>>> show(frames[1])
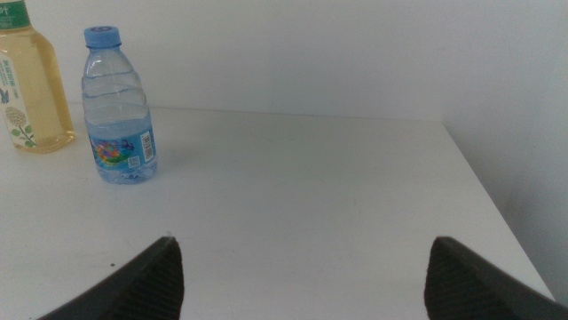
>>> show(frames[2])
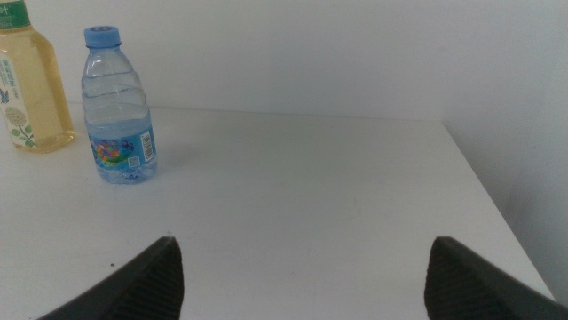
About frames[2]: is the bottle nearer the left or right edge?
left
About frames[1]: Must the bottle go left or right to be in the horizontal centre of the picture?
right
